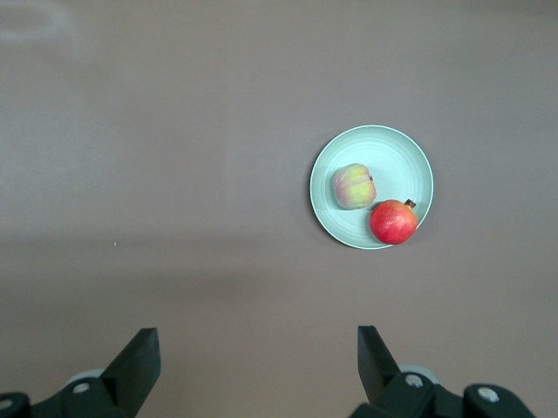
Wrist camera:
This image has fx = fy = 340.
Give me the depth of point (197,165). (in centimeters)
Answer:
62.8
between point (36,210) and point (146,338) which is further from camera
Answer:
point (36,210)
the camera and point (316,131) more than 100 cm apart?
Answer:
Nope.
Measure how far point (192,195) and point (36,210) are from each other. (in centimeters)
Answer:
29.6
Estimate how far from the lens point (323,300) is. (in centimeters)
Answer:
64.5
Let me know the depth of point (344,91). (in centimeters)
Answer:
62.4
Tell me if point (192,195) is nearer to the camera than 100 cm.
Answer:
Yep.
Point (146,338) is how far from point (197,165), in centimeters?
Answer:
52.0
